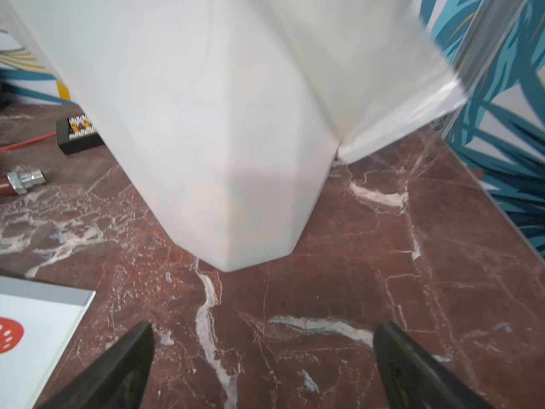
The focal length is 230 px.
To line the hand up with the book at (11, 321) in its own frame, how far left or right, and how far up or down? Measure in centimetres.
Left 20 centimetres, down 7 centimetres
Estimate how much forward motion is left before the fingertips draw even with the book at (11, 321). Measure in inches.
2 inches
